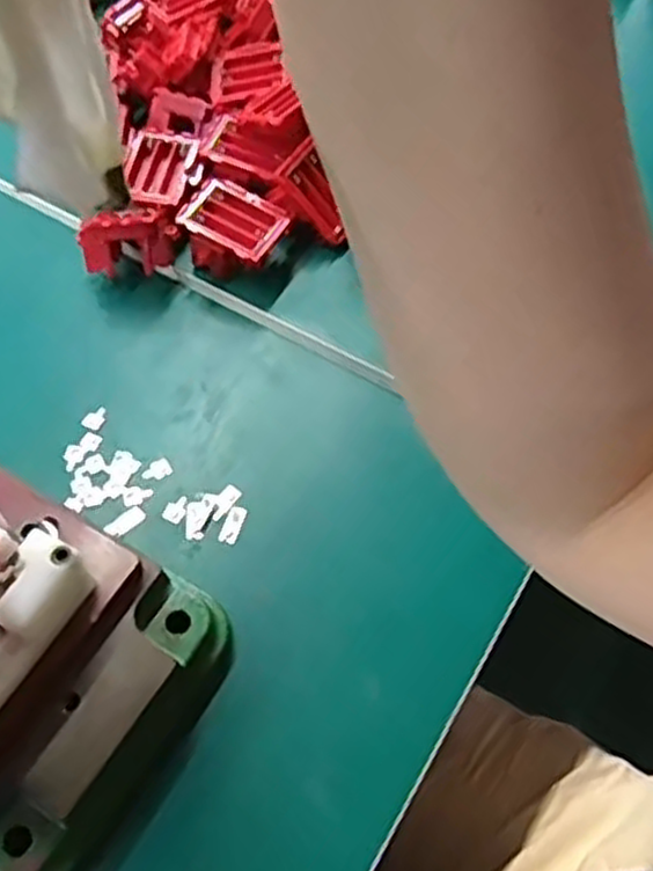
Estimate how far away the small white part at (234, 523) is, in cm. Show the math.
Edge pixels: (240, 506), (225, 544)
True span ≈ 2.3 cm
Span in the image = √((240 - 225)² + (544 - 506)²) = 41 px
Focal length ≈ 830 px
Distance = focal length · true span / span in the image = 830 · 2.3 / 41 = 46.6 cm
